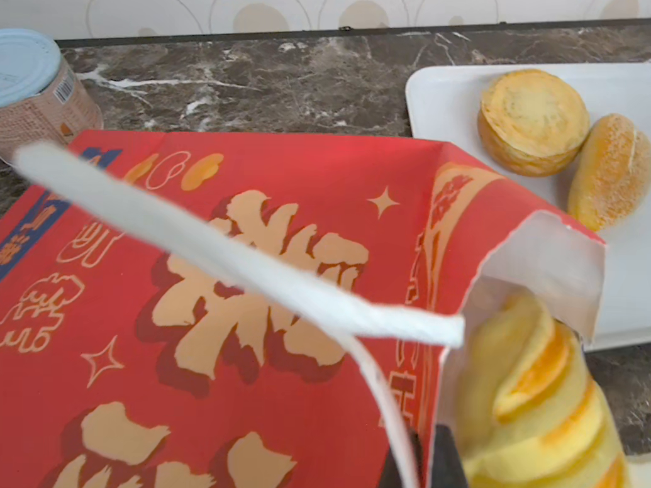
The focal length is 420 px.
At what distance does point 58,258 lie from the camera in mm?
237

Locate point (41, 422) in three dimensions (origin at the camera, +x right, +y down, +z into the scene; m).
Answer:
(-0.098, 0.059, 0.183)

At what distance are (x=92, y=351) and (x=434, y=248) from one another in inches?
5.91

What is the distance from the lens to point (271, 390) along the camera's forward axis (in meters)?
0.150

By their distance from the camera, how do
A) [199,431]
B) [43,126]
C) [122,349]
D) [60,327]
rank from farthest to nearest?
1. [43,126]
2. [60,327]
3. [122,349]
4. [199,431]

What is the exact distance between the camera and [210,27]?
471 millimetres

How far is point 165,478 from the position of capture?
15.0 centimetres

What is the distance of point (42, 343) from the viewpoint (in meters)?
0.207

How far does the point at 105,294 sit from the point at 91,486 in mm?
74

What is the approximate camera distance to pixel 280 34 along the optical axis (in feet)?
1.495

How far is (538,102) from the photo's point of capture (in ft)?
1.023

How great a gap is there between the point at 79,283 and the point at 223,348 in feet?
0.292

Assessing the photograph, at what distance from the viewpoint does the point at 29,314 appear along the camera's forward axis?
222 mm

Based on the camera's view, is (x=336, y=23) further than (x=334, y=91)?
Yes

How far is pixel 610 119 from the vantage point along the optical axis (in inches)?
11.58

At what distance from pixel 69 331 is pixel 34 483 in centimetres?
5.4

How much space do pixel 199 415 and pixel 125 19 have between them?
0.432 m

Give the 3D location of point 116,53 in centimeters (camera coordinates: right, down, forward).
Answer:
(-18.8, -16.9, 43.6)

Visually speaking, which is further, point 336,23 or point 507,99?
point 336,23

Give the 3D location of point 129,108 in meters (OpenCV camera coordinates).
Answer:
(-0.163, -0.111, 0.404)

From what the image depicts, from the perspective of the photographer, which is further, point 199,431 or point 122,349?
point 122,349

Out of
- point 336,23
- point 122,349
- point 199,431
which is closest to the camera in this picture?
point 199,431
